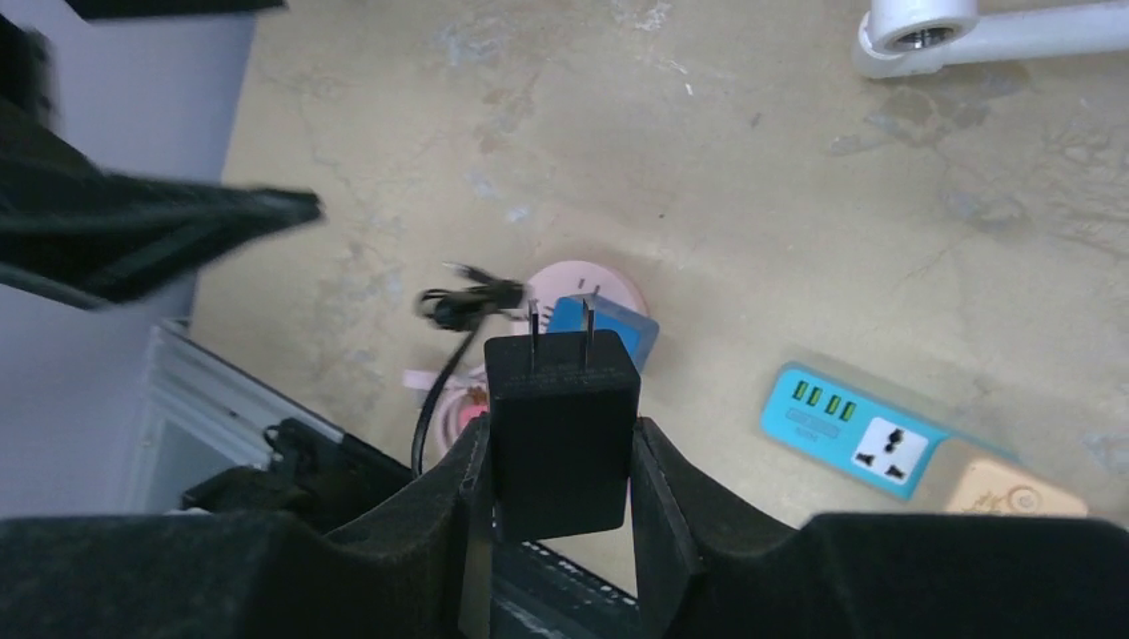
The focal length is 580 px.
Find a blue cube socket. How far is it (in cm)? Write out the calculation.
Location: (864, 435)
Edge pixels: (838, 469), (870, 396)
Span in the image = sqrt((870 - 838)^2 + (469 - 396)^2) = 80 px
Physical span ≈ 5.2 cm
Distance = focal length * physical span / span in the image = 580 * 5.2 / 80 = 37.7 cm
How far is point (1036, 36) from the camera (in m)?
0.322
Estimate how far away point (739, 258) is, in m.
0.412
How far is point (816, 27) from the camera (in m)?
0.381
